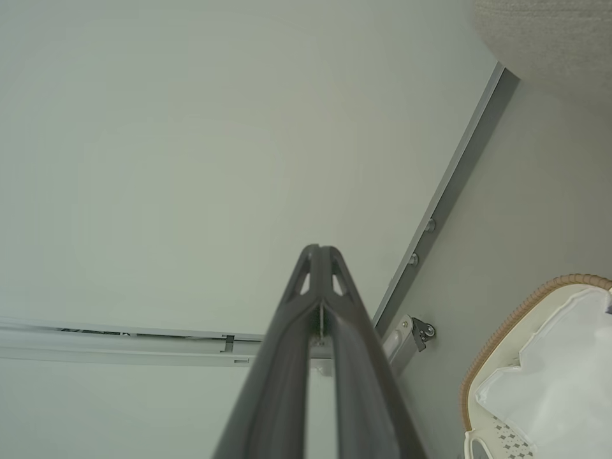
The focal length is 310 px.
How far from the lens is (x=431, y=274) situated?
812 mm

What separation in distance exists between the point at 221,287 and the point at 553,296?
0.677m

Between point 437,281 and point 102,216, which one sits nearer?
point 102,216

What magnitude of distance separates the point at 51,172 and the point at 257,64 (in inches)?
17.10

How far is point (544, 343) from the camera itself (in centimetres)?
39.9

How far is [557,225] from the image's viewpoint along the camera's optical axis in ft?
1.642

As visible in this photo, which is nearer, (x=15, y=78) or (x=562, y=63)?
(x=562, y=63)

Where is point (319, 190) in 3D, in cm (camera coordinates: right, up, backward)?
(3.0, 8.5, -68.3)

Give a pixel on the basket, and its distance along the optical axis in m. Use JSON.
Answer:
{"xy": [582, 366], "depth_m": 0.381}

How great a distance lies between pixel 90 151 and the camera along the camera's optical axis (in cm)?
57.3

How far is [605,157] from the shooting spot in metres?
0.438

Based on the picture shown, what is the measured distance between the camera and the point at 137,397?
0.662 m

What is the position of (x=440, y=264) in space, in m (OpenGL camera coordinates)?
(0.338, -0.088, -0.781)

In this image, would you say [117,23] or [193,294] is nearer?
[117,23]

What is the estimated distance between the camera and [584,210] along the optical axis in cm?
45.9

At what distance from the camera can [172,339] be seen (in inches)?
32.96

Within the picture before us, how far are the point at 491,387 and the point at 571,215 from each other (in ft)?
0.974

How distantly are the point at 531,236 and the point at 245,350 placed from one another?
736mm
